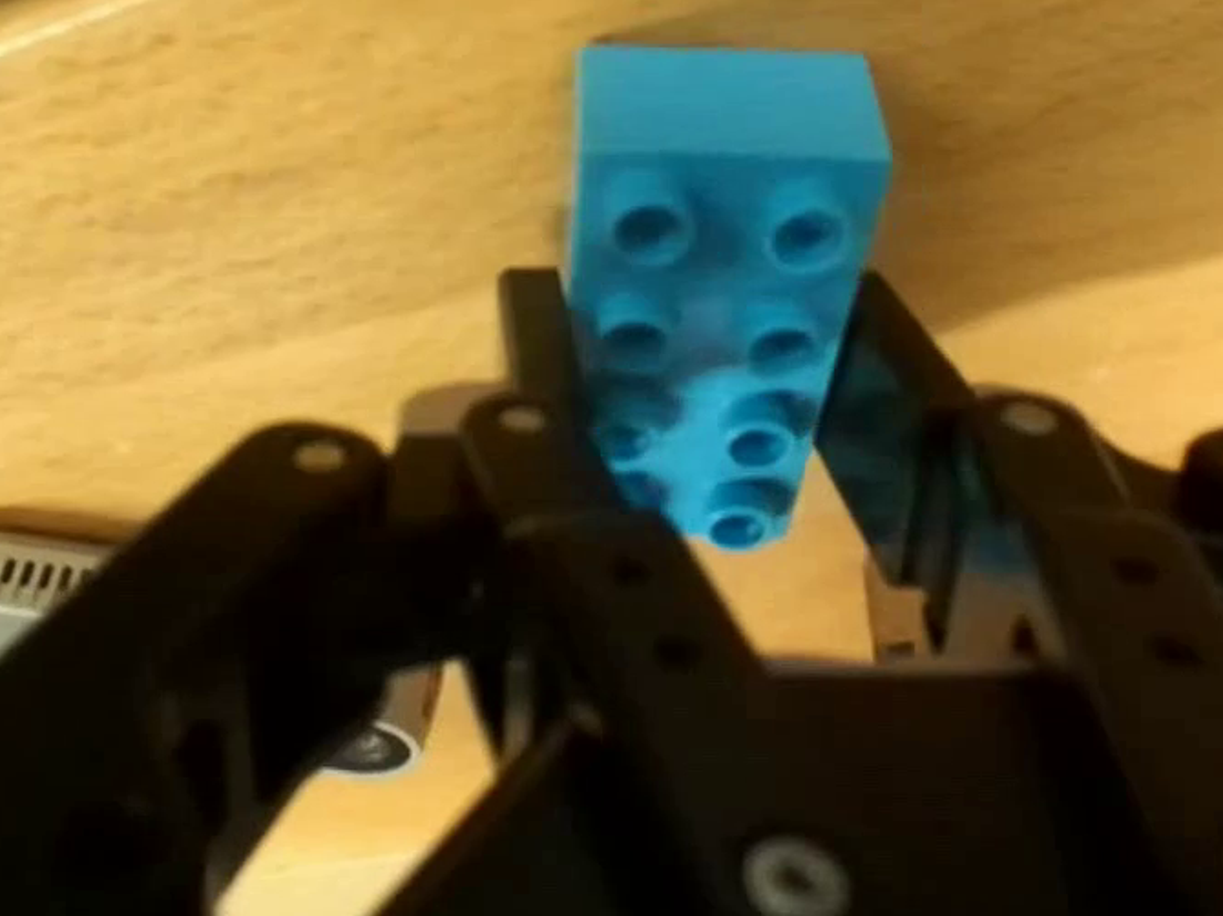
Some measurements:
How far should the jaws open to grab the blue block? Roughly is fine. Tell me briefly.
About 31 mm across.

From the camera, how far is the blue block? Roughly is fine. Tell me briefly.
134 mm, roughly.

